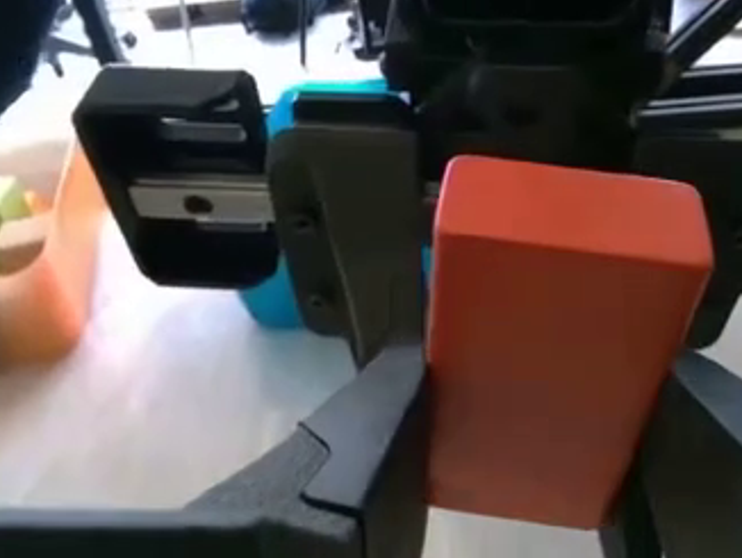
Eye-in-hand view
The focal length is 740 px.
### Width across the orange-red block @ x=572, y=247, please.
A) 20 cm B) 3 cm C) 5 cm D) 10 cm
B

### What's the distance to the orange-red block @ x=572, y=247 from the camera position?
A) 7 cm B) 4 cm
A

